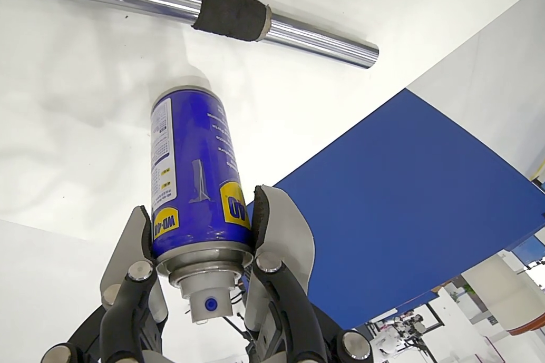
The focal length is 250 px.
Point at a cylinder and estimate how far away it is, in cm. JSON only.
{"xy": [201, 219], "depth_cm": 10.0}
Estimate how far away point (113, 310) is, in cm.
7.5
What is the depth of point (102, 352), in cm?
6.4
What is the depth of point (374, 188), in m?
0.549
